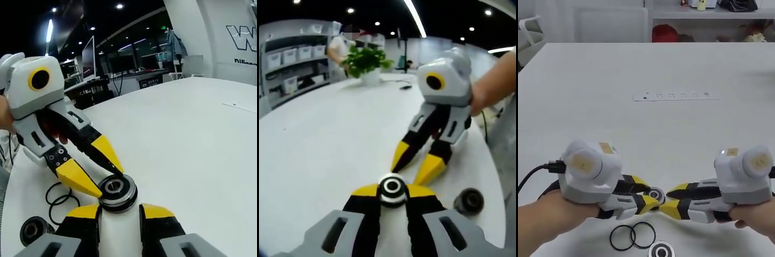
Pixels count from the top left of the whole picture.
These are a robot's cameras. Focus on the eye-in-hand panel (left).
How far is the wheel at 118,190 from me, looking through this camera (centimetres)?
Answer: It's 12.0 centimetres away.
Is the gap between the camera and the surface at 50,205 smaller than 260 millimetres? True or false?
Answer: True
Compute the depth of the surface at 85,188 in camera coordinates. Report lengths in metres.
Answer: Estimated at 0.109 metres.
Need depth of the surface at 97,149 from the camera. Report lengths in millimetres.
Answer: Depth: 140 millimetres.
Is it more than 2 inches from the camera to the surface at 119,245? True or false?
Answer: True
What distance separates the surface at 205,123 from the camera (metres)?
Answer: About 0.245 metres.
